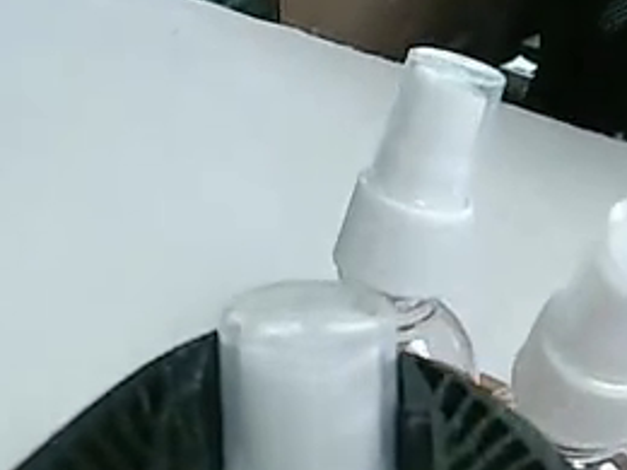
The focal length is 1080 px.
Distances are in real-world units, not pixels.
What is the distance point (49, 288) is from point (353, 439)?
0.296m

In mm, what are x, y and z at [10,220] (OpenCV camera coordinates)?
(-122, -6, 441)

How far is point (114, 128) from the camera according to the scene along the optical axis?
1.664ft

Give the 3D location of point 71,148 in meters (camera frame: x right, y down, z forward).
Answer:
(-0.109, -0.039, 0.492)

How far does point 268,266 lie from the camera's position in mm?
428

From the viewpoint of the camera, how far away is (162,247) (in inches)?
17.11

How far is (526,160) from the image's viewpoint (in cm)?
51.0

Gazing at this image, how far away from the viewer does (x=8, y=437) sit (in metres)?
0.339

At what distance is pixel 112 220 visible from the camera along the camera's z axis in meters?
0.447

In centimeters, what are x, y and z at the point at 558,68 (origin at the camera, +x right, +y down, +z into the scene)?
(13.9, -9.4, 61.4)

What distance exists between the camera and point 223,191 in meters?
0.471

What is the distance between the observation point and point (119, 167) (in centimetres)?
48.2

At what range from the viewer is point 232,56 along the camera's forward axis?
58.0 cm
